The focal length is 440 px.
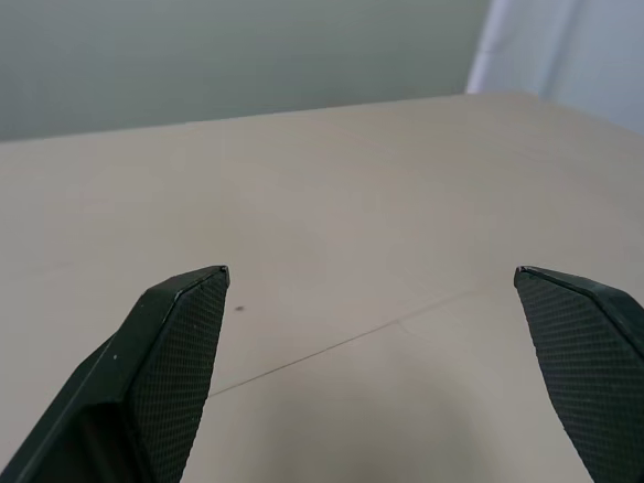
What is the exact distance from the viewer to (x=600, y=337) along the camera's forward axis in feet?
0.233

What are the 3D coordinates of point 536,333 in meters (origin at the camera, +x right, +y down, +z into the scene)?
(0.047, 0.020, 0.094)

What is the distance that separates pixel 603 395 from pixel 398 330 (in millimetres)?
215

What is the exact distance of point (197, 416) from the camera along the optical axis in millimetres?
82

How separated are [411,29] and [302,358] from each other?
793 millimetres

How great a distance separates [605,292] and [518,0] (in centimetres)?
102.0

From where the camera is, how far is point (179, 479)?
7.3cm

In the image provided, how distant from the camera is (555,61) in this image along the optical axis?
2.903 feet

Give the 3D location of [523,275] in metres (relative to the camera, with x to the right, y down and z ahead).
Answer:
(0.047, 0.008, 0.100)

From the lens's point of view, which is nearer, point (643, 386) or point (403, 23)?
point (643, 386)

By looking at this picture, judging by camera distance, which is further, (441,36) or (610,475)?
(441,36)

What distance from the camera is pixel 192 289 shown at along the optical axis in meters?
0.082

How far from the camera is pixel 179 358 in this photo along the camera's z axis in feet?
0.239

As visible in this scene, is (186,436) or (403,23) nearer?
(186,436)

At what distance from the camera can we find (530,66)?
0.914 metres

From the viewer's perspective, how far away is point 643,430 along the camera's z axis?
2.42 inches

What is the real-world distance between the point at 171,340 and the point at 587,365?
2.79 inches

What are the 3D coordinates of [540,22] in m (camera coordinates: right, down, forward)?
(0.448, -0.449, 0.879)

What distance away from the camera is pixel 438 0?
0.842 metres
